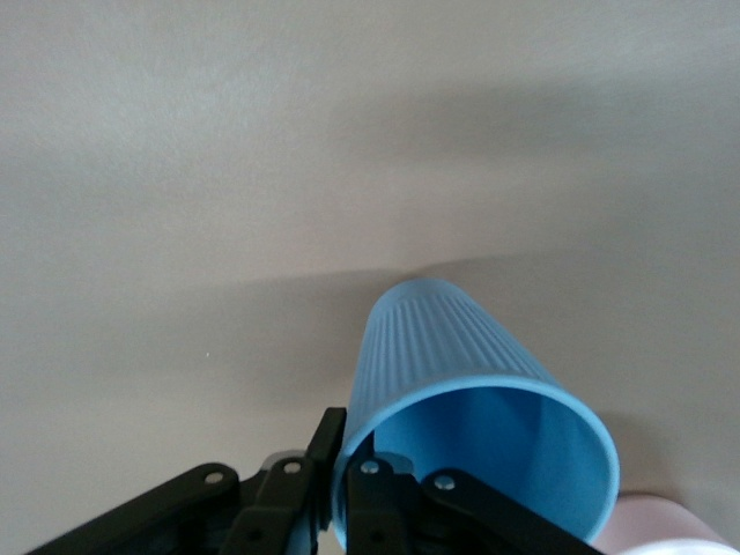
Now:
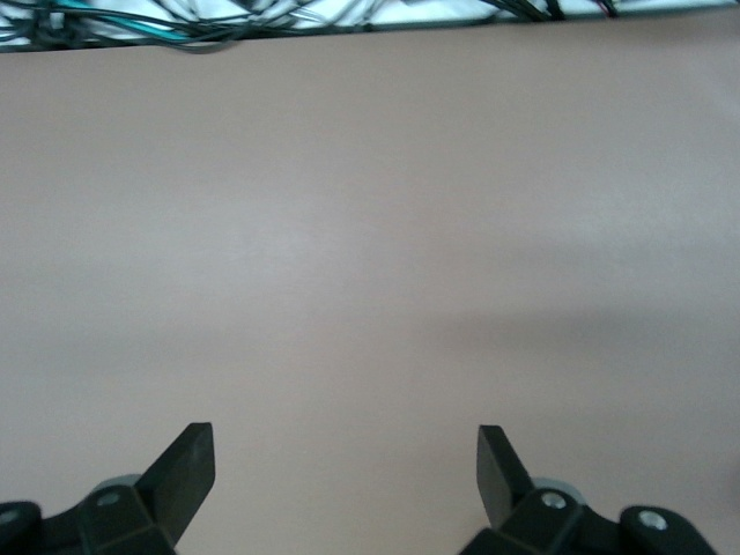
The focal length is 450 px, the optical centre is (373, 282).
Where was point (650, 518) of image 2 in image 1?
on the gripper
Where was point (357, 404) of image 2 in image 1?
[305, 241]
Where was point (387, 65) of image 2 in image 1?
out of view
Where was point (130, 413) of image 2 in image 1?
out of view
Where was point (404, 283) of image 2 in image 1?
out of view
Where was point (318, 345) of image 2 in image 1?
[198, 111]
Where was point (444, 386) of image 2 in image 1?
[493, 189]
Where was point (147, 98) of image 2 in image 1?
out of view
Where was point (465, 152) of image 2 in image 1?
out of view
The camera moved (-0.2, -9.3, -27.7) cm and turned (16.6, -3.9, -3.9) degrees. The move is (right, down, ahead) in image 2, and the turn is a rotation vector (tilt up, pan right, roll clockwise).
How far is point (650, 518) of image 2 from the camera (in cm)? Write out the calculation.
Same point in image 1: it moves with the camera, so can't triangulate
Depth ≈ 9.6 cm
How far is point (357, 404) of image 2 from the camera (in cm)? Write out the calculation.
Same point in image 1: (305, 241)
Lens distortion: small
Without the rotation = (305, 241) rotated by (-16.6, 3.9, 3.9) degrees = (334, 369)
Disparity in y = 369 - 404 = -35 px
Pixels from centre = 369 - 282 = 87 px
Depth = (focal length × move down - pixels from centre × move ahead) / disparity = (450 × (-9.3) - 87 × (-27.7)) / (-35) = (-4185 - (-2409.9)) / (-35) = -1775.1 / (-35) = 50.7 cm
